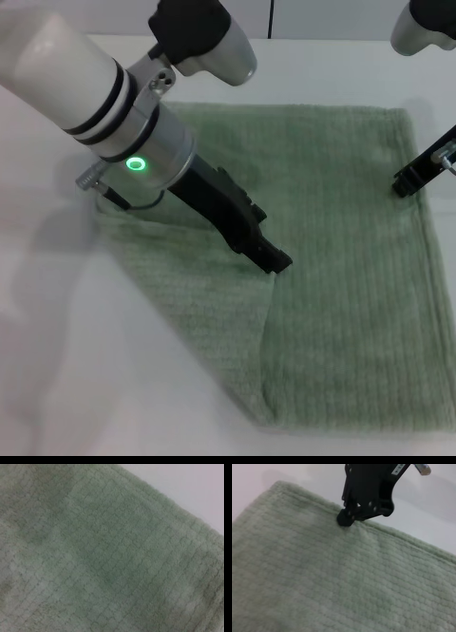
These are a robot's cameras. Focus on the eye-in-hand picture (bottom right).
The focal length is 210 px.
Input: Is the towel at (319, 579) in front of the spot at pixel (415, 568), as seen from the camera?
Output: yes
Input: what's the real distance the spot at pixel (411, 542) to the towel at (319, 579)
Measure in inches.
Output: I get 5.8 inches.
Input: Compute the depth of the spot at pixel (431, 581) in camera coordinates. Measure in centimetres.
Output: Maybe 28.0 centimetres.
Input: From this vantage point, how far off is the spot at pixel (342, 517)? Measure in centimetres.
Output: 27.1 centimetres.
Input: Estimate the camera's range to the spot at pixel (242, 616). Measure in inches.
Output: About 8.2 inches.
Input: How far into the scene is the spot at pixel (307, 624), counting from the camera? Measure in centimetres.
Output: Somewhere near 21.7 centimetres.
